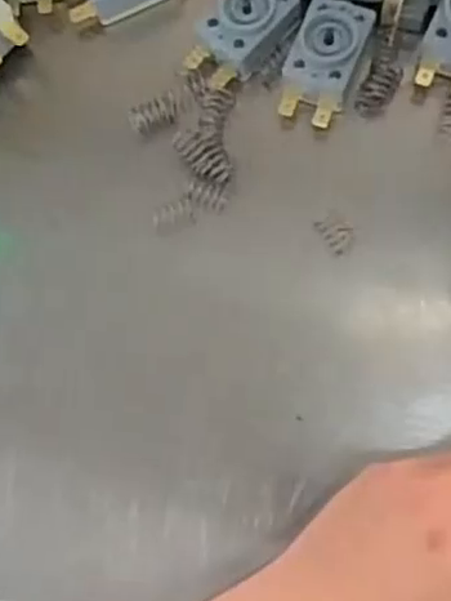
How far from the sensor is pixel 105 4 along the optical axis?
0.340m

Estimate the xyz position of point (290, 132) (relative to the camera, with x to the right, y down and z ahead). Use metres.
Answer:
(0.027, -0.070, 0.334)

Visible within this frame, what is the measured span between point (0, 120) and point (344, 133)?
0.510ft

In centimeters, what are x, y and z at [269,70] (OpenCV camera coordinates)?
(1.8, -9.6, 33.1)

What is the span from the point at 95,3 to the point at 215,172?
0.309ft

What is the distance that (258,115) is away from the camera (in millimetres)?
334

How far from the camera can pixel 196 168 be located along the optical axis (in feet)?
1.043

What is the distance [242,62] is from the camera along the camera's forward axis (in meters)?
0.322

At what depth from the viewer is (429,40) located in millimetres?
314

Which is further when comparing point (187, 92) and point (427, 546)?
point (187, 92)

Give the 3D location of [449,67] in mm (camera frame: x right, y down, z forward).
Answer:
(88, -91, 317)

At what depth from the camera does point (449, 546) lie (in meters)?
0.208

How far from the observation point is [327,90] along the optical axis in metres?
0.316

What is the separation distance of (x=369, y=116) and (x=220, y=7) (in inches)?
2.96

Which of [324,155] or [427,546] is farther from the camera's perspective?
[324,155]

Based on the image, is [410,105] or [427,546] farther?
[410,105]

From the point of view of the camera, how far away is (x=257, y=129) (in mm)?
333

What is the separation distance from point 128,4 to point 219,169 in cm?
8.8

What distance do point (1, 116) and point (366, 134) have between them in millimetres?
164

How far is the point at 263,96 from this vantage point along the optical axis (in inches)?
13.20
